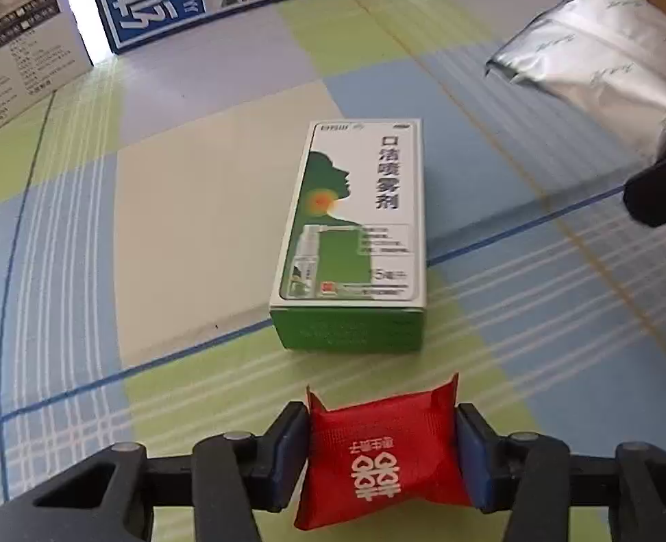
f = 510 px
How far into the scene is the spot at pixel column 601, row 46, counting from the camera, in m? Roughly 0.145 m
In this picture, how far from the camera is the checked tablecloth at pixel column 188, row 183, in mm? Roughly 277 mm
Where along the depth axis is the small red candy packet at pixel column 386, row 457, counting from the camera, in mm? Roughly 136 mm
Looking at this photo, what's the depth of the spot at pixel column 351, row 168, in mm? Roughly 220 mm
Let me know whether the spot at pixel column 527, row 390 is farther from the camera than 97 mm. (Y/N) Y
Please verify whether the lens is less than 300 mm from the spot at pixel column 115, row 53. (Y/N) N
